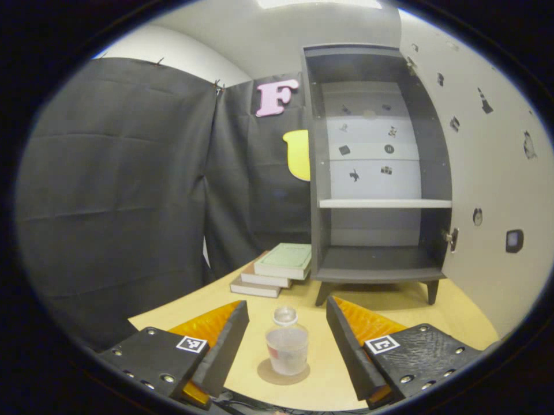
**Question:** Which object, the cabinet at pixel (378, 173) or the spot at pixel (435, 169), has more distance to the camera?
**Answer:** the cabinet at pixel (378, 173)

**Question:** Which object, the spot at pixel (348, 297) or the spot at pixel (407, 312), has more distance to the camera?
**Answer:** the spot at pixel (348, 297)

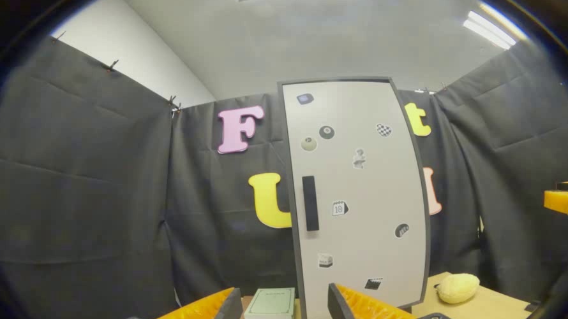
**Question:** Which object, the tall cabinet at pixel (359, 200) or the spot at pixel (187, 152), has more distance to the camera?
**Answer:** the spot at pixel (187, 152)

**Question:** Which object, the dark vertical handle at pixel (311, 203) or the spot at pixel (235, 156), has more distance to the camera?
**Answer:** the spot at pixel (235, 156)

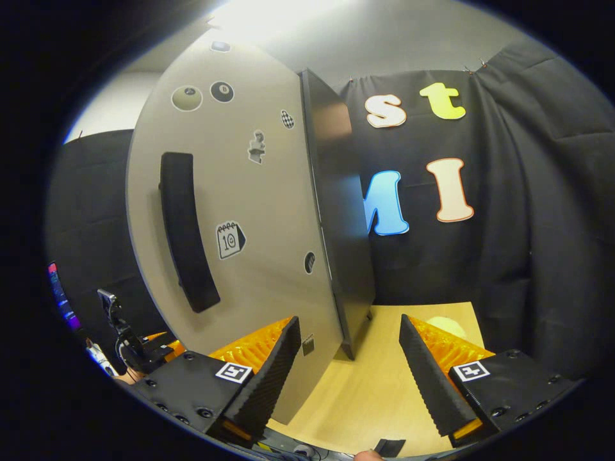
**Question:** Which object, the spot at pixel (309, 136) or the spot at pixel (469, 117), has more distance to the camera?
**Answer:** the spot at pixel (469, 117)

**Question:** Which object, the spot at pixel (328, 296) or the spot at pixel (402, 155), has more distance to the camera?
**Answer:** the spot at pixel (402, 155)

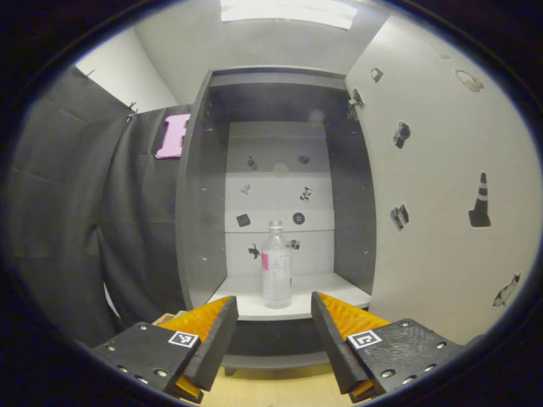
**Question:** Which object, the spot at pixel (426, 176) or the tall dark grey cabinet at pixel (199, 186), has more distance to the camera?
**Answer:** the tall dark grey cabinet at pixel (199, 186)

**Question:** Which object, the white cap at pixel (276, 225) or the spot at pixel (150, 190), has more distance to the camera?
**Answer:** the spot at pixel (150, 190)

